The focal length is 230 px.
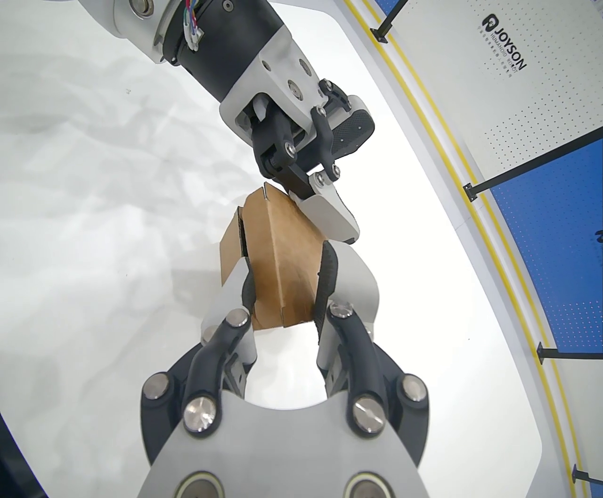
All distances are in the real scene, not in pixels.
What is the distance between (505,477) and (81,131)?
0.764m

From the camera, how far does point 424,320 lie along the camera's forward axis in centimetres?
33.3

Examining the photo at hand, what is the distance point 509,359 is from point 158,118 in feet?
2.241

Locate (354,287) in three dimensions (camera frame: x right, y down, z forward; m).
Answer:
(0.024, 0.017, 0.095)

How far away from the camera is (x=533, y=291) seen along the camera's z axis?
169.6cm

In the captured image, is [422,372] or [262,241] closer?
[262,241]

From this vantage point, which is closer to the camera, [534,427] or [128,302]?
[128,302]

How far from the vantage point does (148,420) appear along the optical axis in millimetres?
61

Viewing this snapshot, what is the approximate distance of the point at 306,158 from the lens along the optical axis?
0.454 ft

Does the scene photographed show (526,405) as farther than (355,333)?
Yes

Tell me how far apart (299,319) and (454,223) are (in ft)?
6.036

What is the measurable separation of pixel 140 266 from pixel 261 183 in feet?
0.489

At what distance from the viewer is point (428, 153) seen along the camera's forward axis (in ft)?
5.456

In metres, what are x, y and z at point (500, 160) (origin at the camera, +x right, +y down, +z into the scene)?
(1.489, -0.644, 1.557)

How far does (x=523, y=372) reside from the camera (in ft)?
4.956

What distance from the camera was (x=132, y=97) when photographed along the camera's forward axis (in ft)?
0.738

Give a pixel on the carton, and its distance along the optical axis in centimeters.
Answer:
[278, 245], 12.6 centimeters

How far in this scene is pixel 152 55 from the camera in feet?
0.377
